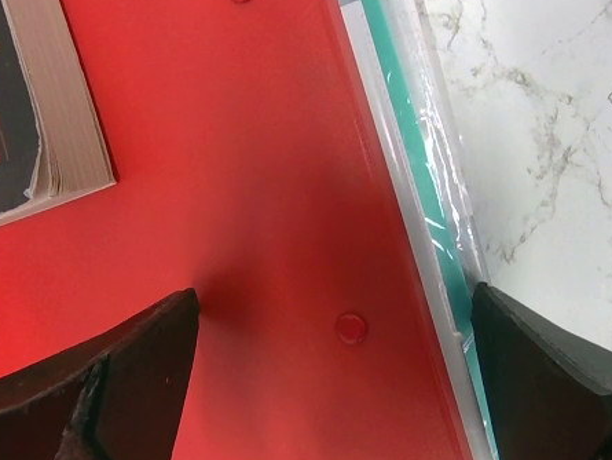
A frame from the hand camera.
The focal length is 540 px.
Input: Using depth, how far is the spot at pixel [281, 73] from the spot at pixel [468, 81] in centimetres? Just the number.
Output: 5.2
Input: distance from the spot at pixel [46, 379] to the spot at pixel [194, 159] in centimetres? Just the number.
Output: 8.4
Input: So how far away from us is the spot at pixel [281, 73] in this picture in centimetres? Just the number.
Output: 14.4
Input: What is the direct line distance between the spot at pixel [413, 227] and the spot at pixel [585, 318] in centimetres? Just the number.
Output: 5.8
